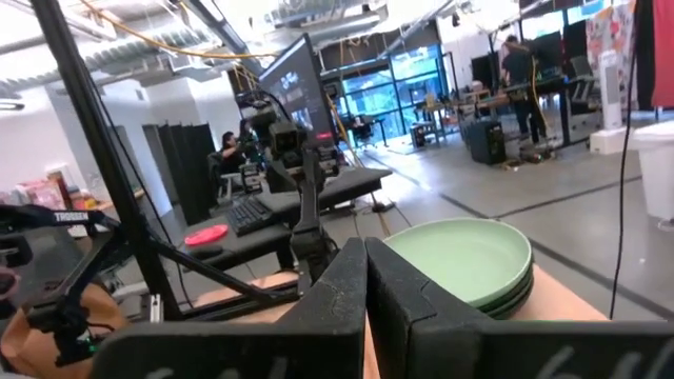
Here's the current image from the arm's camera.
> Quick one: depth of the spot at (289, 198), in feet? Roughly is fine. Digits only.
4
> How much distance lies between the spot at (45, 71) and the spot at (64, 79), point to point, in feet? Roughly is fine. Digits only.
14
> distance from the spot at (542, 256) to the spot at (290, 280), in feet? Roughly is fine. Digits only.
7
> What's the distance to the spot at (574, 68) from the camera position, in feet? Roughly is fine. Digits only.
14
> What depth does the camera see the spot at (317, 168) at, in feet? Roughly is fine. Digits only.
2
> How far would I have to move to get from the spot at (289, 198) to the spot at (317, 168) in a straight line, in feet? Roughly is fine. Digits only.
2
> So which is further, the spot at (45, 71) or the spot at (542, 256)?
spot at (45, 71)
